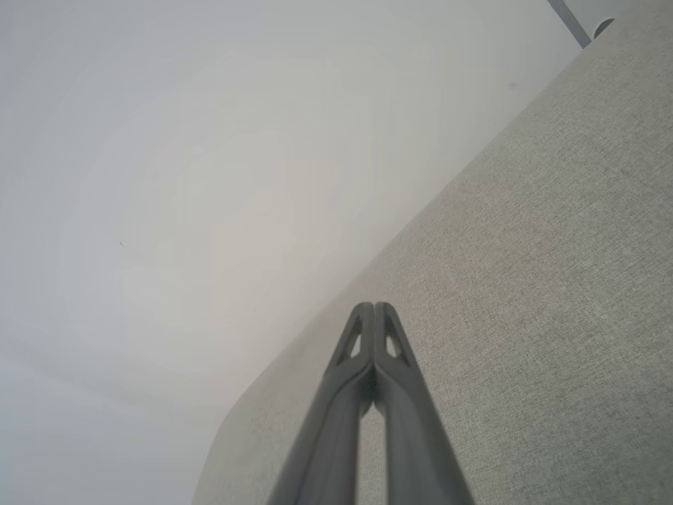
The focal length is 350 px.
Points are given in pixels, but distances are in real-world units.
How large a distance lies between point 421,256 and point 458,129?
289 millimetres

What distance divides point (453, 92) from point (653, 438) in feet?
1.62

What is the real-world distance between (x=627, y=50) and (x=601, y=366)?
0.27m

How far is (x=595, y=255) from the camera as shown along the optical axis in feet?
0.58

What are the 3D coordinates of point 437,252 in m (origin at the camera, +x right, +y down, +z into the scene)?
(0.096, 0.000, 0.321)

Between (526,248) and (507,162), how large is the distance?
12.0cm

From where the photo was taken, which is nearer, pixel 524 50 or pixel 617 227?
pixel 617 227

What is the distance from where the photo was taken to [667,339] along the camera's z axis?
131 millimetres

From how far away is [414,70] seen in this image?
1.583ft

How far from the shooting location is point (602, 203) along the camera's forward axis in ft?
0.63

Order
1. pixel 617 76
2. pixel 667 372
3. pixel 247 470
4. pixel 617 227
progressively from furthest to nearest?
pixel 247 470 > pixel 617 76 > pixel 617 227 > pixel 667 372

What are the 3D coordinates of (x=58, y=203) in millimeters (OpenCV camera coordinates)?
(-405, -71, 528)

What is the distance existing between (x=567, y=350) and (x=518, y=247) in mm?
85

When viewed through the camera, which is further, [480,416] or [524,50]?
[524,50]

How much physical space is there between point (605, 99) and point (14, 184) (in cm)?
71.3

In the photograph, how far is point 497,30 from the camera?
18.40 inches

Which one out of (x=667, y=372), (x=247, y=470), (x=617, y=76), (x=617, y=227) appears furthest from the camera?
(x=247, y=470)

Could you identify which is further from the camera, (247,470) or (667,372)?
(247,470)

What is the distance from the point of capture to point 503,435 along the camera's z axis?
6.82 inches

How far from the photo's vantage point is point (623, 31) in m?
0.27

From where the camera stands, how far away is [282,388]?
47.3cm

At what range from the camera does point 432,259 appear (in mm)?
321

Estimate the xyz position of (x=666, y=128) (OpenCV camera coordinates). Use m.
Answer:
(0.196, -0.075, 0.181)
